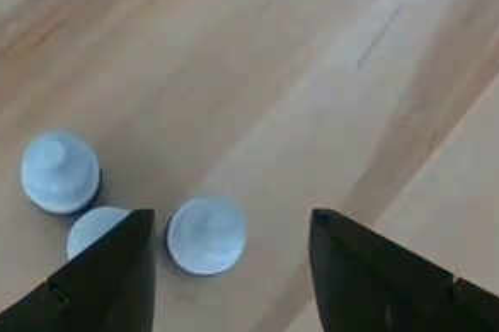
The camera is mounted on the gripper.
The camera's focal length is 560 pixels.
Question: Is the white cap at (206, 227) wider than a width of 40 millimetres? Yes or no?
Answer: no

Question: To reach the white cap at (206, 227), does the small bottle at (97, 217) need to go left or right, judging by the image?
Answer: right

